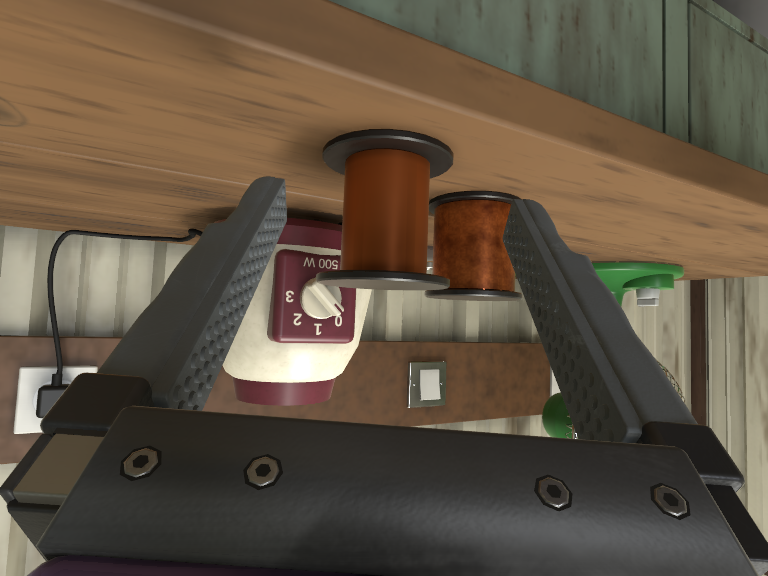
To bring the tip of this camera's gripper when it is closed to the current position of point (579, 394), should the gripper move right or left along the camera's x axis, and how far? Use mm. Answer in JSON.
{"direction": "right", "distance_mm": 38}

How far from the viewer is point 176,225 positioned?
52.9cm

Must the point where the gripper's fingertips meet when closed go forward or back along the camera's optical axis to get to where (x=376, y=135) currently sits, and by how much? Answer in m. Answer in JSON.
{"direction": "forward", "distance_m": 0.071}

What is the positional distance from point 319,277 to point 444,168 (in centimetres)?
10.4

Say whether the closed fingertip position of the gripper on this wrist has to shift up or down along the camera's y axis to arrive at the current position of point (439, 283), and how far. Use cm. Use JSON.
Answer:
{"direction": "down", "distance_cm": 2.6}

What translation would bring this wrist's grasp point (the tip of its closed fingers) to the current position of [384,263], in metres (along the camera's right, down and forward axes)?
(-0.005, 0.015, 0.080)

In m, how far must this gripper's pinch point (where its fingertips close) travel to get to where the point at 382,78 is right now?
0.07

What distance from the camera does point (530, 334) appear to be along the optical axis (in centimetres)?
103.0

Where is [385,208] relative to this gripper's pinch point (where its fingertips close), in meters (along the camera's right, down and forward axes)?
(-0.004, -0.015, 0.082)

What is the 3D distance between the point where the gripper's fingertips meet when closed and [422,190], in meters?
0.10

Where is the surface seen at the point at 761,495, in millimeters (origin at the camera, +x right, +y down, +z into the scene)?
(1009, 555, 1205)

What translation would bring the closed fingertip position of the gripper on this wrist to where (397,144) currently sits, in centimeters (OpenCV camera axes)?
(0.2, -4.9, 8.0)

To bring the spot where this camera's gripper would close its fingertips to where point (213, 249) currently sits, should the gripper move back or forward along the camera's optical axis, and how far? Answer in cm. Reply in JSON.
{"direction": "back", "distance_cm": 5.0}

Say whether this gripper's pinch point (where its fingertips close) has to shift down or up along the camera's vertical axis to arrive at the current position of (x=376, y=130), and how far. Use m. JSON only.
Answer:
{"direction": "up", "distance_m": 0.054}

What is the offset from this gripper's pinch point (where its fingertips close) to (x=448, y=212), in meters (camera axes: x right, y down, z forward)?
(0.046, -0.031, 0.191)

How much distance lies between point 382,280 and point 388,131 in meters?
0.08

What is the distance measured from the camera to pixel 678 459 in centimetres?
6.3

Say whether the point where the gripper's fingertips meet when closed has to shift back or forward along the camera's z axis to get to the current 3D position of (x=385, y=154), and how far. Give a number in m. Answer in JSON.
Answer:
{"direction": "forward", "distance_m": 0.084}

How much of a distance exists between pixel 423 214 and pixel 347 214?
1.72 inches

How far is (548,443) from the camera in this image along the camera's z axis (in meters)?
0.06
